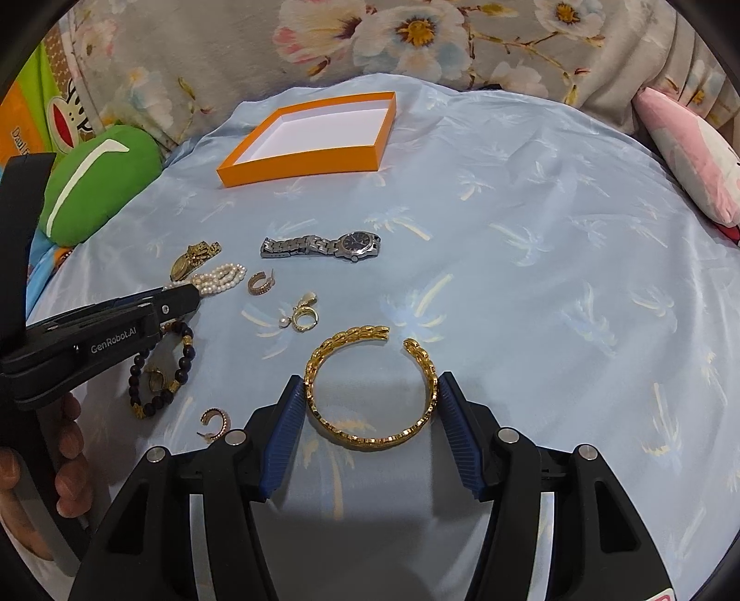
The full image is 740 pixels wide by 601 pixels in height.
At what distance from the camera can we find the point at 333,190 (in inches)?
9.99

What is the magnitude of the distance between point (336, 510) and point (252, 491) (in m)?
0.05

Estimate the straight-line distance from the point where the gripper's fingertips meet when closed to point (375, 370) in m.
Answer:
0.01

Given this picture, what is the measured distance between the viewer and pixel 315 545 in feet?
0.28

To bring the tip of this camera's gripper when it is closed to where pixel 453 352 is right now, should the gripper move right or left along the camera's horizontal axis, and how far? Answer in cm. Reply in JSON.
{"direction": "right", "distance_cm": 3.9}

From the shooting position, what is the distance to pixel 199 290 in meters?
0.18

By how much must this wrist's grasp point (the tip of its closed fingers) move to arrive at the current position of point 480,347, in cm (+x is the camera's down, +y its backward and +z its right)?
(-1.8, -0.5, 5.2)

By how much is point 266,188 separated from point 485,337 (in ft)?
0.89

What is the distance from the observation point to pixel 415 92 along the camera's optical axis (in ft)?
1.20

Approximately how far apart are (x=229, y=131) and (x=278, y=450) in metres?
0.58

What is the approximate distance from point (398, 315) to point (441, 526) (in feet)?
0.34

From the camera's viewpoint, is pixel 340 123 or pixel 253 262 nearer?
pixel 253 262

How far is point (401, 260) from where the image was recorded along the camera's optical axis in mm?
180

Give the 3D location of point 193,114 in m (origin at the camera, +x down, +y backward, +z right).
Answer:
(-0.438, -0.430, -0.398)

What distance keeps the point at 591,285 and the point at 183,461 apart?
22.8 cm

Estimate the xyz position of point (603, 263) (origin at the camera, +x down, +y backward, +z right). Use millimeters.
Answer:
(-35, -159, 172)

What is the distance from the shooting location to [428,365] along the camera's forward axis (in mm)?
129

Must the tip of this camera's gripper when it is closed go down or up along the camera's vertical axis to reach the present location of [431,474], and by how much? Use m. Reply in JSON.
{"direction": "down", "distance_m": 0.029}

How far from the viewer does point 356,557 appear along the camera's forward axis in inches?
3.16

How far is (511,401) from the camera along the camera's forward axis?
0.11 m

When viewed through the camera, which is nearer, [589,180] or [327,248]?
[327,248]

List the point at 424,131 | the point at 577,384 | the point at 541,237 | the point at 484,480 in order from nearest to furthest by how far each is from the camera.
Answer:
the point at 484,480 < the point at 577,384 < the point at 541,237 < the point at 424,131

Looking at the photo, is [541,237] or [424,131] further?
[424,131]

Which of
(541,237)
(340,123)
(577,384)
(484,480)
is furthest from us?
(340,123)

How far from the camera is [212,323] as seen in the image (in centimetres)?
16.5

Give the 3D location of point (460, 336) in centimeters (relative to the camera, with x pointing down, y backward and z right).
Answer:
(1.3, -13.9, 4.5)
